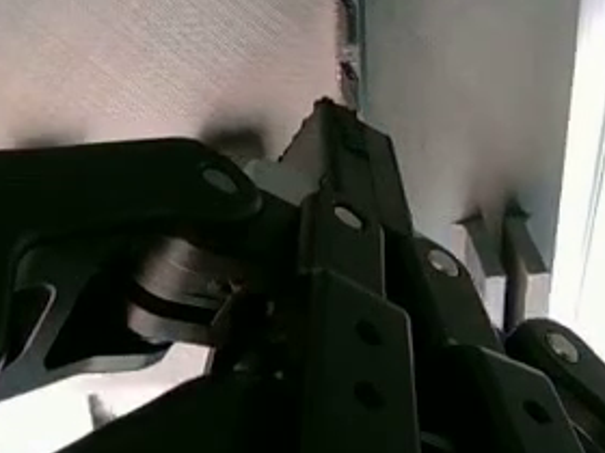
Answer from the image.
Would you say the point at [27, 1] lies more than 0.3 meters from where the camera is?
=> no
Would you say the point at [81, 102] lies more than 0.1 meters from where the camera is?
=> yes
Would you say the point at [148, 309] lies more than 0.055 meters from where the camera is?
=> yes
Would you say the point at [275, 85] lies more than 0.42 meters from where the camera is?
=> no
